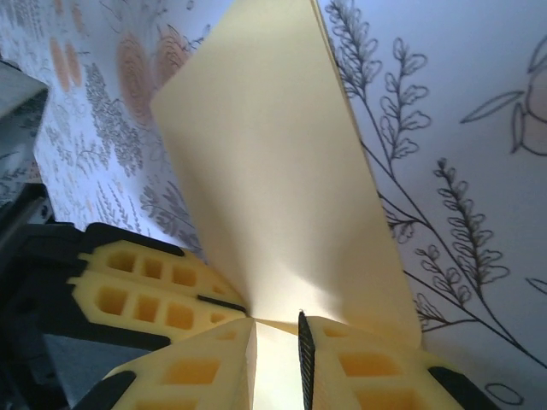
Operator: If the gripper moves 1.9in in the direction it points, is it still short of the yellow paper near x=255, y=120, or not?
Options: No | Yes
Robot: No
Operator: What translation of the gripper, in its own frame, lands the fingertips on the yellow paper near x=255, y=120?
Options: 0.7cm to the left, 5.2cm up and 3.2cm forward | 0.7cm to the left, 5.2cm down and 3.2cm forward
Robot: 0.7cm to the left, 5.2cm up and 3.2cm forward
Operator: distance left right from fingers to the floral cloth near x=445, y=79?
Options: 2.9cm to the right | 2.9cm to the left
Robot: 2.9cm to the right
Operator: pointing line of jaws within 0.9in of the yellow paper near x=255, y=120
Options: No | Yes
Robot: No
